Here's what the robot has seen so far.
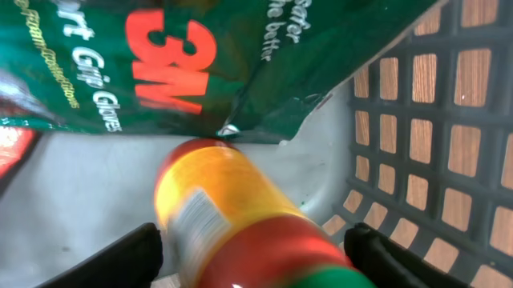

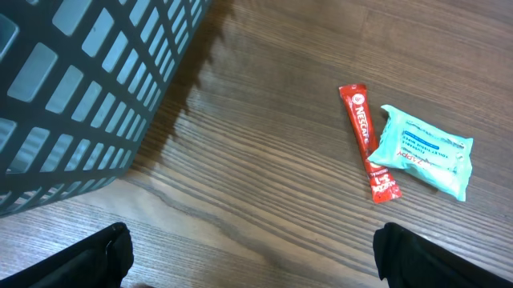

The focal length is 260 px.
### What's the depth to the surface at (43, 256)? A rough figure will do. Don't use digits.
twenty-nine centimetres

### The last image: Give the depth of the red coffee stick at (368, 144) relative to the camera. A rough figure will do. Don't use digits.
thirty-three centimetres

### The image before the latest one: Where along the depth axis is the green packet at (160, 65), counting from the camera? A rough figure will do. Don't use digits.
ten centimetres

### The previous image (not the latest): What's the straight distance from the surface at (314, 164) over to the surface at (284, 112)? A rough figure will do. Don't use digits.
nine centimetres

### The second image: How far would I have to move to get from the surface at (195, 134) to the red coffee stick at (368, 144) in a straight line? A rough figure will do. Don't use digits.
twenty-two centimetres

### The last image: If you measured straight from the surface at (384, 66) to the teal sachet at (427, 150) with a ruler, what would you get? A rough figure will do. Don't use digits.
thirteen centimetres

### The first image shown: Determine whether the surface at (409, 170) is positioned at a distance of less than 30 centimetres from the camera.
yes

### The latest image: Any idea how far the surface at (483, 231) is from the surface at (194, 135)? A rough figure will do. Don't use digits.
thirty-nine centimetres

